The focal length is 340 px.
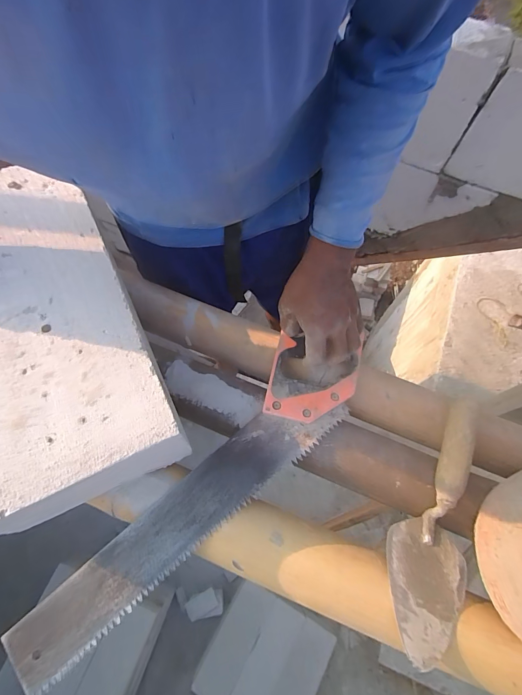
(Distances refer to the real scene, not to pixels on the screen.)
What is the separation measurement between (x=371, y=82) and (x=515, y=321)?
1.13 metres

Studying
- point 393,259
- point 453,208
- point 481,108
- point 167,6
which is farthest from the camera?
point 393,259

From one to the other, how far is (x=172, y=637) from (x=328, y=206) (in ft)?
8.06

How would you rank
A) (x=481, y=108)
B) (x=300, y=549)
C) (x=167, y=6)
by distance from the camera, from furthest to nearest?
1. (x=481, y=108)
2. (x=300, y=549)
3. (x=167, y=6)

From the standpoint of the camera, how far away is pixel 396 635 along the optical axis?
0.35m

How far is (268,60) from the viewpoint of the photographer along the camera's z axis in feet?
0.59

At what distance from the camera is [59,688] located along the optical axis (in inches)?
59.86

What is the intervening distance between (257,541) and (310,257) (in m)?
0.32

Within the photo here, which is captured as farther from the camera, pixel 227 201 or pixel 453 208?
pixel 453 208

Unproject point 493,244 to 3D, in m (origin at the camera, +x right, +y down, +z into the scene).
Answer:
(0.542, -0.241, 0.804)

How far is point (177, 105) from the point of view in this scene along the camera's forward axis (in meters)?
0.19

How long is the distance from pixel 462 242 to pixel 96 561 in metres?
0.93

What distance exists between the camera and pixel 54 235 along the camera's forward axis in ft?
1.41

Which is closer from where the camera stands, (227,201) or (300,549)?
(227,201)

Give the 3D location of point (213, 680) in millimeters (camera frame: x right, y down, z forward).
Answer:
(-255, 1782, 1846)

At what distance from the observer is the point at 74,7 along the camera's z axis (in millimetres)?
145

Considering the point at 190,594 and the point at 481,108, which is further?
the point at 190,594

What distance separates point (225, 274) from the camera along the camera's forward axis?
55.8cm

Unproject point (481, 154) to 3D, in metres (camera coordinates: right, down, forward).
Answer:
(0.409, -0.359, 0.639)

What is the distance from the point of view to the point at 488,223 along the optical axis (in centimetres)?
74.9

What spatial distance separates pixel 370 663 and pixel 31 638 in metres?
2.38

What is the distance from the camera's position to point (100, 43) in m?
0.16

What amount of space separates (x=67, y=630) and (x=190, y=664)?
2.08 meters
